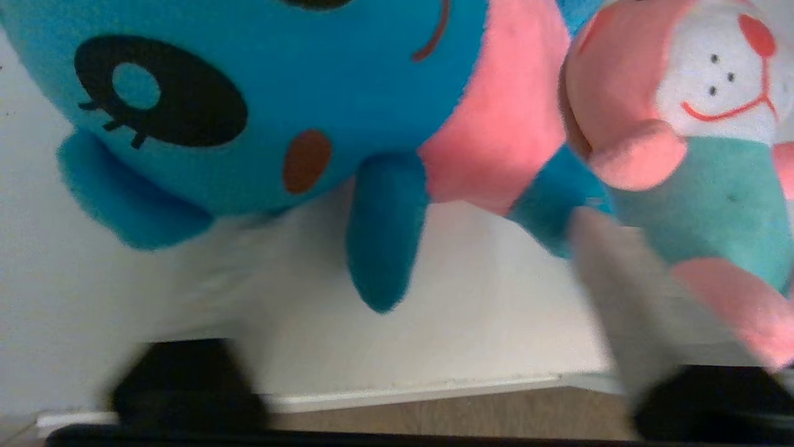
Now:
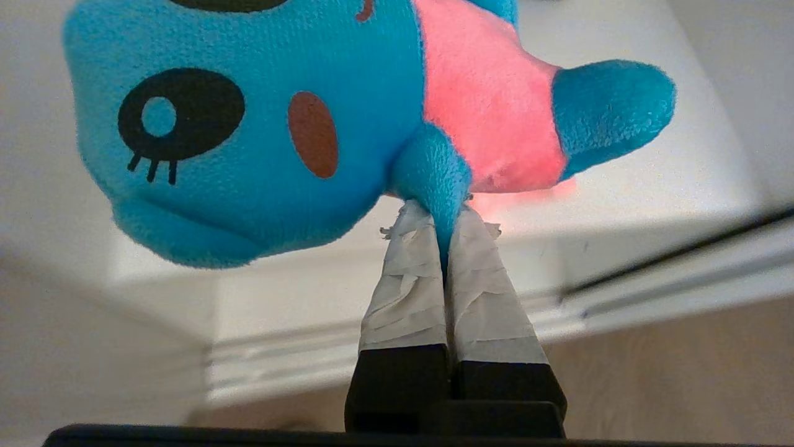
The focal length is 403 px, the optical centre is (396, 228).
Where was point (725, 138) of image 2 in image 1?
out of view
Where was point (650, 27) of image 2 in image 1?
out of view
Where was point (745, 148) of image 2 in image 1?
out of view
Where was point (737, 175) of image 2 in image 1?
out of view
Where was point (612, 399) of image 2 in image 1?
out of view
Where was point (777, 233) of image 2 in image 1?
out of view
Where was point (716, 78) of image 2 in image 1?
out of view
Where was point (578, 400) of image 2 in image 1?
out of view
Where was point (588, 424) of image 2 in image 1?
out of view
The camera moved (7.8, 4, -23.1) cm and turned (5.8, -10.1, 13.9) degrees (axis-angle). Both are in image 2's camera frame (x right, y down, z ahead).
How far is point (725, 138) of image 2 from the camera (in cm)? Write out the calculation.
Same point in image 1: out of view, so can't triangulate
Depth ~ 54.6 cm
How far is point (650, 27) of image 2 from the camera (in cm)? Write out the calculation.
Same point in image 1: out of view, so can't triangulate
Depth ~ 61.3 cm
